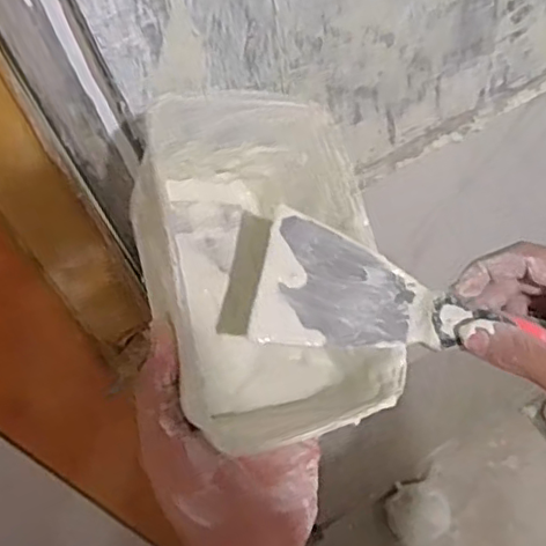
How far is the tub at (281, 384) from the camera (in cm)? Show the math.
Endpoints: (206, 92), (304, 440)
Physical size ≈ 19.3 cm
Size in the image = √((304 − 206)² + (440 − 92)²) = 362 px
Focal length ≈ 690 px
Distance from the camera = focal length × physical size ÷ size in the image = 690 × 19.3 ÷ 362 = 36.8 cm
